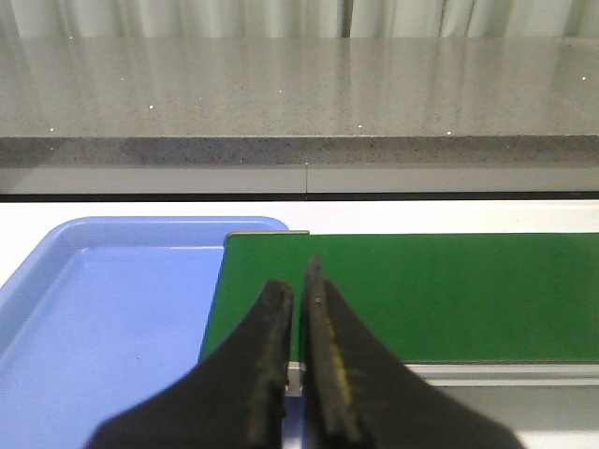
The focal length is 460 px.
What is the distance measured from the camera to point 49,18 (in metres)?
1.081

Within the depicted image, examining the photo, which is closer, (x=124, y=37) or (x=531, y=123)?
(x=531, y=123)

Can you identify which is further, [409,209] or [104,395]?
[409,209]

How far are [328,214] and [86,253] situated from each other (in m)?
0.287

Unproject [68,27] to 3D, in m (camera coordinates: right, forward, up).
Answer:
(-0.546, 1.093, 0.416)

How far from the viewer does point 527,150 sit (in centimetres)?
57.8

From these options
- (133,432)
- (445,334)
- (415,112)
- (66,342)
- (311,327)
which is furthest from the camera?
(415,112)

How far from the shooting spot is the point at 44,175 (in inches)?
23.63

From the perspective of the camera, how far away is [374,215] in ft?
1.929

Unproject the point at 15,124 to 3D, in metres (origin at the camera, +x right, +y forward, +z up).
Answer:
(-0.373, 0.606, 0.103)

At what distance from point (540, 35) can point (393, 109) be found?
2.198 feet

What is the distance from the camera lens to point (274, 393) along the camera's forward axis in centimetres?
7.3

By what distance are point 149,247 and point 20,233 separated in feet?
0.543

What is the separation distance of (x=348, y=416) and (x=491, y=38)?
1206mm

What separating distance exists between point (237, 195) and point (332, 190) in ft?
0.424

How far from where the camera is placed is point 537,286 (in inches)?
14.29

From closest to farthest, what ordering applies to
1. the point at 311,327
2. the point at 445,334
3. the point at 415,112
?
the point at 311,327, the point at 445,334, the point at 415,112

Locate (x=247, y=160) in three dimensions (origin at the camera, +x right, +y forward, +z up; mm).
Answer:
(-68, 590, 56)

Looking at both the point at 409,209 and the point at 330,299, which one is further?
the point at 409,209

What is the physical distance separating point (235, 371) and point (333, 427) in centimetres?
1.7

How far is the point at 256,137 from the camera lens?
22.54 inches

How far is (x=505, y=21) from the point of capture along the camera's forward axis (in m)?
1.088

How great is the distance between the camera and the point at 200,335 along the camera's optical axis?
0.406 metres
